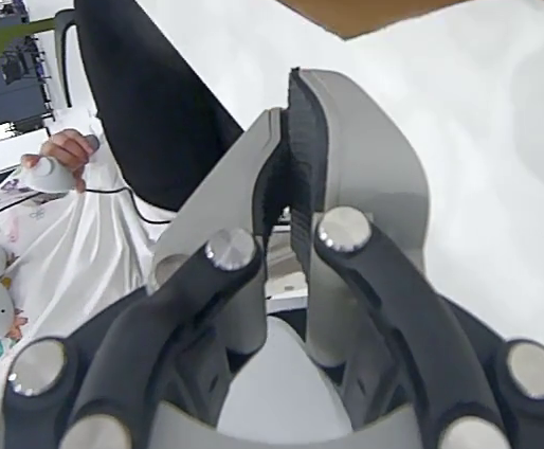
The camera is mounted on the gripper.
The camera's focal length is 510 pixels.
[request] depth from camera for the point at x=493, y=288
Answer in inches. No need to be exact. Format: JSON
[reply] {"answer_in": 9}
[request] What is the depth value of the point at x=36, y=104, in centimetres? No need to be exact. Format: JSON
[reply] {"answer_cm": 477}
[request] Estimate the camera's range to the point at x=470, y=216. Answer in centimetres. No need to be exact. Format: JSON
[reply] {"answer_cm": 21}
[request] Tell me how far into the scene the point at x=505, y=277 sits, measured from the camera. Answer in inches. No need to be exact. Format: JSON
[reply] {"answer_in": 8}
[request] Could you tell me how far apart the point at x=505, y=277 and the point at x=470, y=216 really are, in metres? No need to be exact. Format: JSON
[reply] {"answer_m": 0.03}
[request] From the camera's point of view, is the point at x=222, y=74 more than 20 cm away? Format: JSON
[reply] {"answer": true}
